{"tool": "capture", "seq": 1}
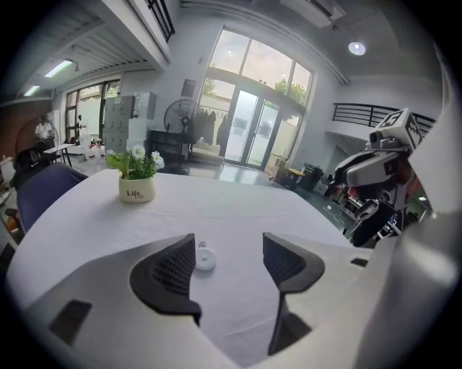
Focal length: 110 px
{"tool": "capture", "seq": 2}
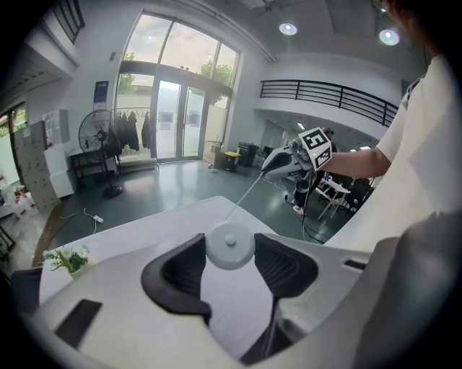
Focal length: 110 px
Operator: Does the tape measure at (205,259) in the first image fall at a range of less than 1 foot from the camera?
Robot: yes
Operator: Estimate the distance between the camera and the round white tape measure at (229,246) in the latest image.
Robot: I'd estimate 0.3 feet.
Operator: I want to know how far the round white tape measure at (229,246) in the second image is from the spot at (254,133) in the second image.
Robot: Approximately 19.4 feet.
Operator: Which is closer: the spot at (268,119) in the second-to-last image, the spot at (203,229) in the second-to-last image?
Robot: Going with the spot at (203,229) in the second-to-last image.
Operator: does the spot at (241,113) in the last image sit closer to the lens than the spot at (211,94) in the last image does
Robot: no
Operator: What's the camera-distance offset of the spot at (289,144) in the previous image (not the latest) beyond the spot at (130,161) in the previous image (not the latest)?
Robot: I'd say 12.4 feet.
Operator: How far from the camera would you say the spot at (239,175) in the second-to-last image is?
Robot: It's about 10.3 feet away.
